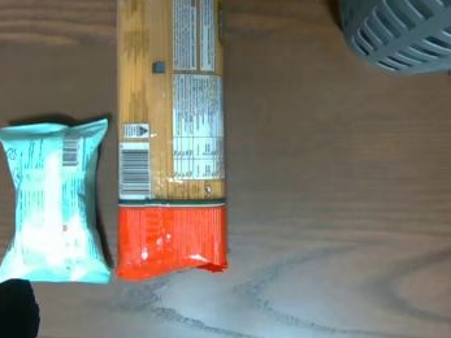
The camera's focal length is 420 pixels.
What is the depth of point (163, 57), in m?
0.319
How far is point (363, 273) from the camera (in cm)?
35.6
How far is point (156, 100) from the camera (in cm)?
32.0
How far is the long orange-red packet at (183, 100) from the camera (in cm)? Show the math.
Real size ~ 8.0 cm
Opposite edges: (120, 100), (222, 100)
Apparent size = 222 - 120 = 102 px
Distance from the camera = focal length * real size / apparent size = 420 * 8.0 / 102 = 32.9 cm
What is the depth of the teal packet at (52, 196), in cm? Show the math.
Real size ~ 12.2 cm
Opposite edges: (52, 124), (53, 281)
Apparent size = sqrt((53 - 52)**2 + (281 - 124)**2) = 157 px
Distance from the camera = focal length * real size / apparent size = 420 * 12.2 / 157 = 32.6 cm
